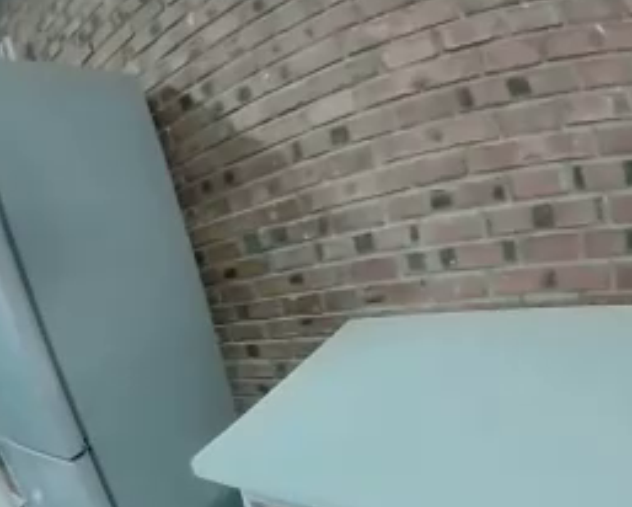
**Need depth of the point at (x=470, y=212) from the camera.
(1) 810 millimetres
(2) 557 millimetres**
1

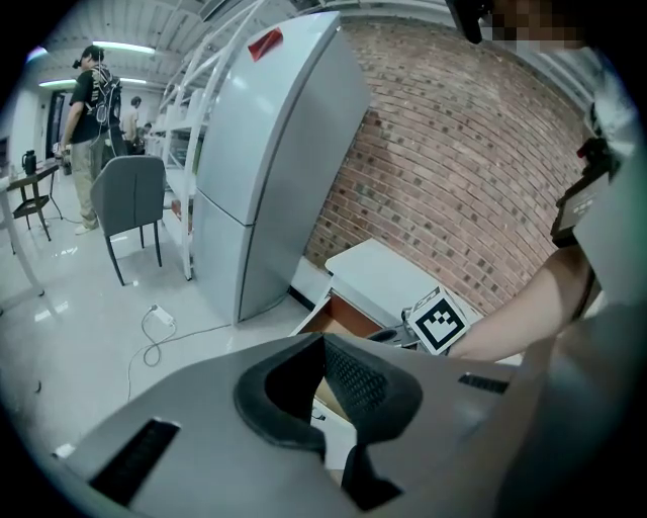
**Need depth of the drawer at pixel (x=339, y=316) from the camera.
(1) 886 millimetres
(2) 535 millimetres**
2

